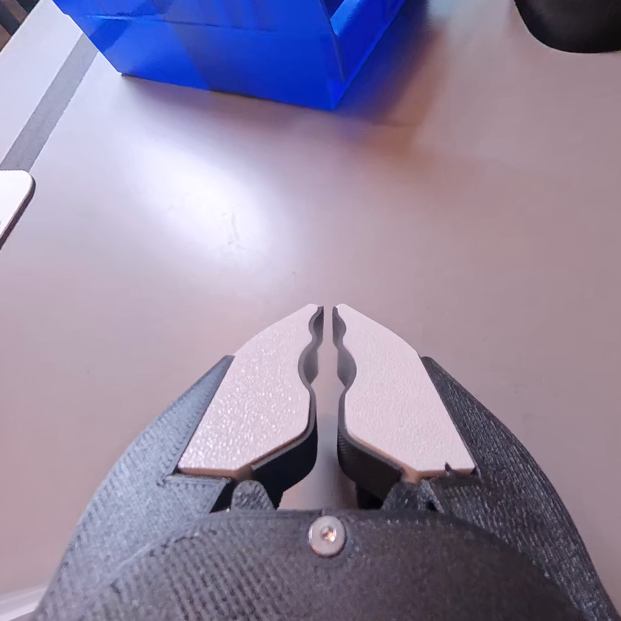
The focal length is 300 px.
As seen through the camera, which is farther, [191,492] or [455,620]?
[191,492]

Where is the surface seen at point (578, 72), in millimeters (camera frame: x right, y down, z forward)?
(175, -154, 195)

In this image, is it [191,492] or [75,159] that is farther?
[75,159]

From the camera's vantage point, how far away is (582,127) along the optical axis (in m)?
0.179

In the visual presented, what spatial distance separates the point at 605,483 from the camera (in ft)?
0.363

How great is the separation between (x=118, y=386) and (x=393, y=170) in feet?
0.736

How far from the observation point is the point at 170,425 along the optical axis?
0.242 feet

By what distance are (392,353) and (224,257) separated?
0.152m

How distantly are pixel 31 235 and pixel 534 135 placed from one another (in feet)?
1.274

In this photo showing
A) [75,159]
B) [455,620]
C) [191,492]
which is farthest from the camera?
[75,159]

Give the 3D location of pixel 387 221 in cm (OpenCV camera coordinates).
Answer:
(4.9, -5.5, 19.0)

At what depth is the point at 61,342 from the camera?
0.220m

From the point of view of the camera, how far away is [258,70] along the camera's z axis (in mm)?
240

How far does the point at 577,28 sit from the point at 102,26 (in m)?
0.367

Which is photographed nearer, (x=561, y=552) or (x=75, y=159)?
(x=561, y=552)

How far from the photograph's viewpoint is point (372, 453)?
0.211 feet

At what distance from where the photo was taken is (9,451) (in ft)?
0.637

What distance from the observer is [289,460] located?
67 millimetres

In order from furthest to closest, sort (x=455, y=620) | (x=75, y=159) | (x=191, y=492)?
(x=75, y=159) > (x=191, y=492) > (x=455, y=620)

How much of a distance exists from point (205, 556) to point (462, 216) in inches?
7.62

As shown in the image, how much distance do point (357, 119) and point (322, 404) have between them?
208mm

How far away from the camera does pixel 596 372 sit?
0.417 ft

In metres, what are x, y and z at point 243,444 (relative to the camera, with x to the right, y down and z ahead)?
(-0.015, 0.031, 0.068)
